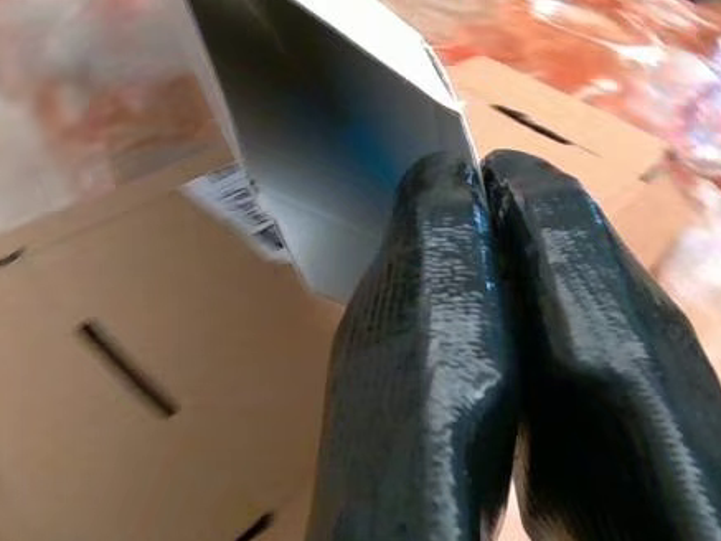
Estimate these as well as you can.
[request] Give an estimate of the distance between point (624, 91) and point (593, 106). In mm, please.
[reply] 63 millimeters
[request] Between point (113, 78) and point (98, 198), how far is it (mm)?
[reply] 91 millimeters
[request] Does point (593, 106) lie beyond 210 millimeters of the camera?
[reply] yes
